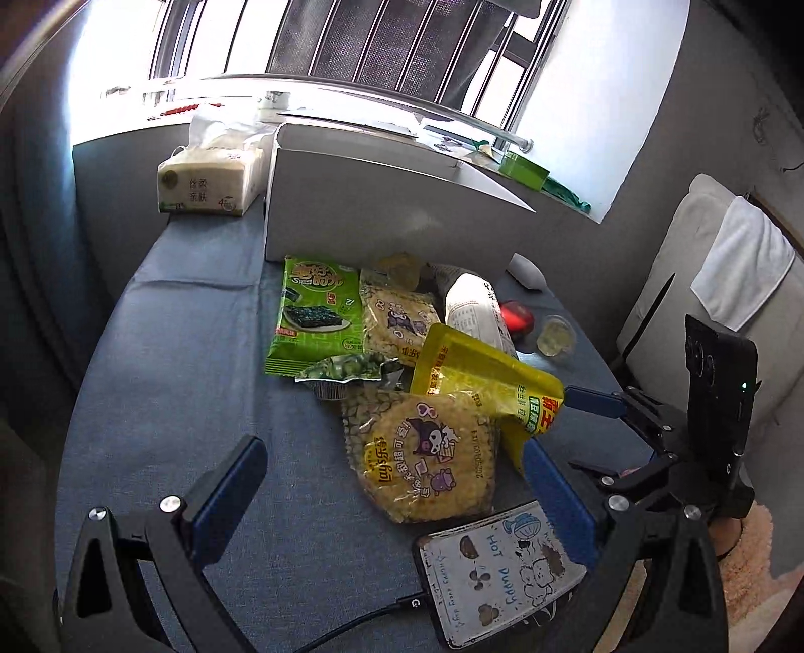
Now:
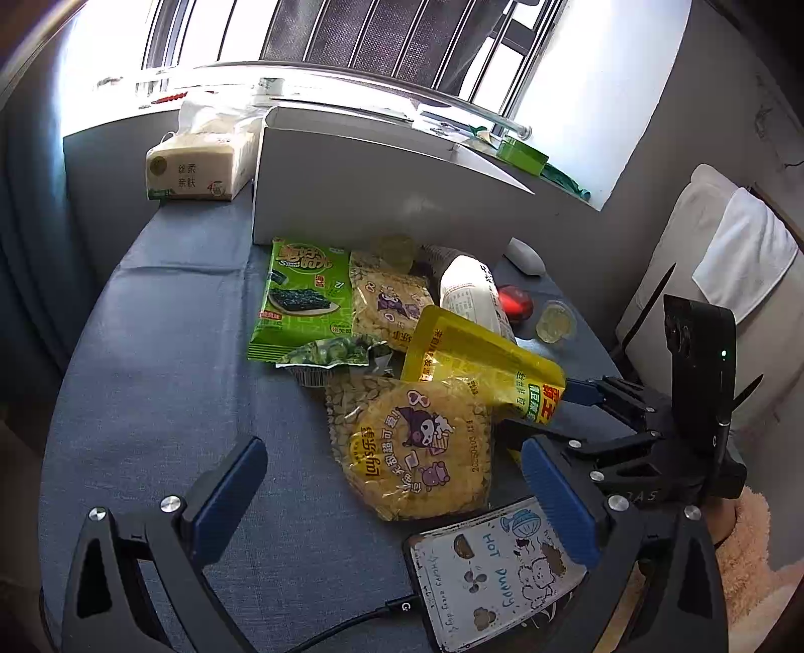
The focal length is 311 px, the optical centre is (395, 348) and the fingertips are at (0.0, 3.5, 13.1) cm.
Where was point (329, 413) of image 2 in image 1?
[344, 424]
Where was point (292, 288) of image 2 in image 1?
[306, 305]
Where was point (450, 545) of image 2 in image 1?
[457, 545]
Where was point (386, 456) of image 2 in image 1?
[398, 464]
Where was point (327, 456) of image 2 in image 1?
[343, 464]
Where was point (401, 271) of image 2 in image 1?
[408, 289]
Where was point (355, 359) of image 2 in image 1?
[368, 375]
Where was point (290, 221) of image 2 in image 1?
[301, 238]
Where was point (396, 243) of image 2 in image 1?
[403, 261]
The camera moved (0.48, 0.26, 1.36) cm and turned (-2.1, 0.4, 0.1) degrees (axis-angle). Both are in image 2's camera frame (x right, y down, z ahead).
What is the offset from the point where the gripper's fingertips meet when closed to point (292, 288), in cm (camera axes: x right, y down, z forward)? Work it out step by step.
In image 1: (306, 305)
Lens distortion: too large to triangulate
Depth ≈ 22.0 cm
Right of the camera ≈ -7.7 cm
Down from the camera ≈ -4.4 cm
From the fingertips = (right, down, depth) − fingertips = (-7.7, -4.4, 22.0) − (0.0, 3.5, 13.1) = (-7.7, -7.9, 8.9) cm
Between the fingers? no
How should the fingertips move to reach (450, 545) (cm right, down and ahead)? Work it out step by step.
In image 1: (457, 545)
Lens distortion: too large to triangulate
Depth ≈ 13.7 cm
Right of the camera ≈ 2.9 cm
Down from the camera ≈ 10.3 cm
From the fingertips = (right, down, depth) − fingertips = (2.9, 10.3, 13.7) − (0.0, 3.5, 13.1) = (2.9, 6.8, 0.6) cm
Between the fingers? no
